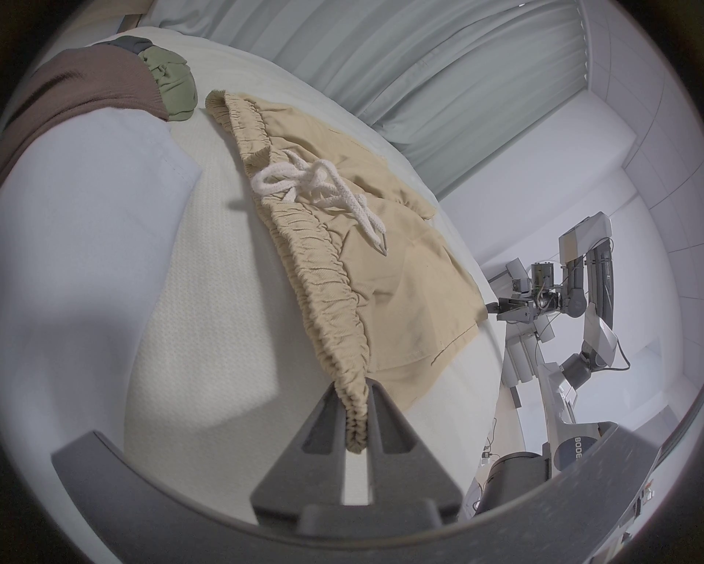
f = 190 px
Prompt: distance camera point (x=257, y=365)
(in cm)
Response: 7.6 centimetres

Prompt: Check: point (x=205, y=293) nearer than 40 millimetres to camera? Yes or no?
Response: no

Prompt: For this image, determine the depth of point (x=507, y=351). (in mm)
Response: 1801 millimetres

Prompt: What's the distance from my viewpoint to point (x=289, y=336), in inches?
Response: 3.7 inches

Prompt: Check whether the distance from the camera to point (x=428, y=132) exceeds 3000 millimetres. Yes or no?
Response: no

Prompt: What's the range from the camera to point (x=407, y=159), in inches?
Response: 56.9 inches

